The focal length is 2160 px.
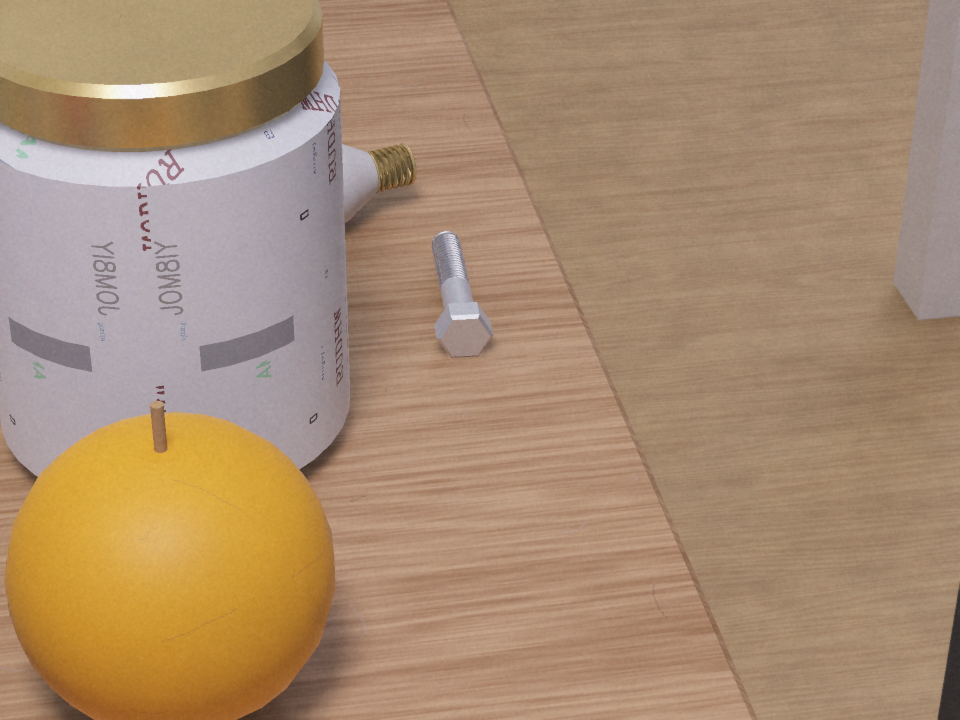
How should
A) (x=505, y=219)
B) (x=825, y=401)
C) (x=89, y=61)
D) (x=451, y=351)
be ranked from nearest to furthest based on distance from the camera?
(x=89, y=61), (x=451, y=351), (x=505, y=219), (x=825, y=401)

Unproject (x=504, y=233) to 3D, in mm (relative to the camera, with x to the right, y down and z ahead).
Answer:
(7, -35, 595)

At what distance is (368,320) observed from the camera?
1.825 ft

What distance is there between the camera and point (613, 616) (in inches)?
18.01

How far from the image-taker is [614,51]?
2820 millimetres

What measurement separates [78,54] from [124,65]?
1.1 centimetres

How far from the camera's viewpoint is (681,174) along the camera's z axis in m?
2.54

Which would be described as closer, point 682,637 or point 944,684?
point 682,637

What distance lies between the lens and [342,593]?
46.3 cm

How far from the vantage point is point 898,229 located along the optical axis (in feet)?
7.97

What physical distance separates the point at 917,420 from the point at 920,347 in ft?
0.44

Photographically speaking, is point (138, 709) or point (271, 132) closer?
point (138, 709)

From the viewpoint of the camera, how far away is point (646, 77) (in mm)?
2755

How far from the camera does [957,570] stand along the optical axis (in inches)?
75.38

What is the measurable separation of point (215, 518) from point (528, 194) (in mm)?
239

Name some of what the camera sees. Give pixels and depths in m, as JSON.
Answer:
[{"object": "jar", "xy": [170, 221], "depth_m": 0.441}]

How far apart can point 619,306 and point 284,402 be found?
182.0 cm

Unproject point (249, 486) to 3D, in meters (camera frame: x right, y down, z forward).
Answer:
(-0.043, 0.024, 0.404)
